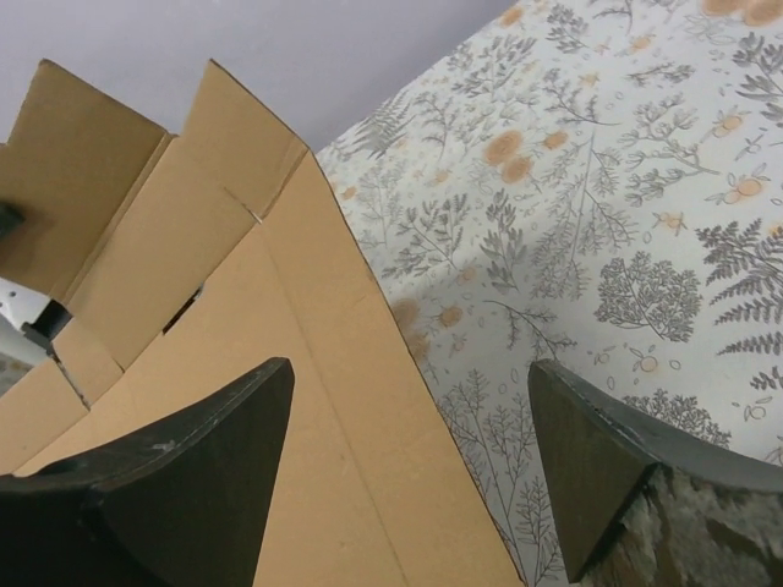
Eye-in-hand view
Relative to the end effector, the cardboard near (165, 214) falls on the left.
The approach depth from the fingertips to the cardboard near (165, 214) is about 14.4 centimeters.
